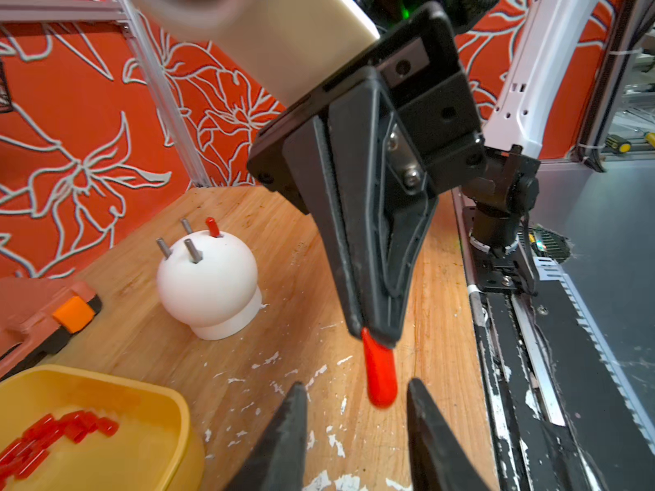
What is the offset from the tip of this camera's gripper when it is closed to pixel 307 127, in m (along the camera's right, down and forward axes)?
(-0.017, -0.091, 0.011)

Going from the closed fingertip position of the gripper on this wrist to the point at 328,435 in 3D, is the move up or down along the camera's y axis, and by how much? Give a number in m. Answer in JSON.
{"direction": "down", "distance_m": 0.122}

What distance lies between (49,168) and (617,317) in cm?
94.2

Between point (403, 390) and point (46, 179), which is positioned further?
point (46, 179)

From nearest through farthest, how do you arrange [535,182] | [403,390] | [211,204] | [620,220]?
[403,390], [535,182], [620,220], [211,204]

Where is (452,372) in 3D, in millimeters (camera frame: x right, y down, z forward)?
(134, 127, 286)

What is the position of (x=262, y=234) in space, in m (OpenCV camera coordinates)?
(-0.128, -0.023, 0.575)

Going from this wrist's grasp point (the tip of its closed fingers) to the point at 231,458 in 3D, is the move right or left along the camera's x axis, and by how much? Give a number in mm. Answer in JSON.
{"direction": "left", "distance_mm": 98}

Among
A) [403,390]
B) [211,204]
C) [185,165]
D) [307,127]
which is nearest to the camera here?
[307,127]

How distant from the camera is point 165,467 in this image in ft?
0.92

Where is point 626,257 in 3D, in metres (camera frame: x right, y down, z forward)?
(0.423, 0.016, 0.350)

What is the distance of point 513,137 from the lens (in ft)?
1.02

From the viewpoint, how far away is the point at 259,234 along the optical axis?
0.58m

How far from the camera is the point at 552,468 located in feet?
0.70

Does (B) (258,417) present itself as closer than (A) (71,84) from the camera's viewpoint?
Yes

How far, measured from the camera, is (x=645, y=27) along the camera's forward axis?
435 mm

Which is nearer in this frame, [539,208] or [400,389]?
[400,389]

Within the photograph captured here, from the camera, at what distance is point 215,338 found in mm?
386

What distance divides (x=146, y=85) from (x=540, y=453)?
40.00 inches

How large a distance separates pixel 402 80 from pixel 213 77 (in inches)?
30.71

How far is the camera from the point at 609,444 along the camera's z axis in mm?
214

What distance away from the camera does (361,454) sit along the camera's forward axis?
251 millimetres

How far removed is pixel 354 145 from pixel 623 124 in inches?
40.31

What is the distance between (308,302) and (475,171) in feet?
1.05

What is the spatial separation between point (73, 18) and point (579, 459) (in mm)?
1020

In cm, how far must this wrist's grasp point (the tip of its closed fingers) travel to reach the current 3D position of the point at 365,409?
21.3

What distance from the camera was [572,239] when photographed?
0.40 metres
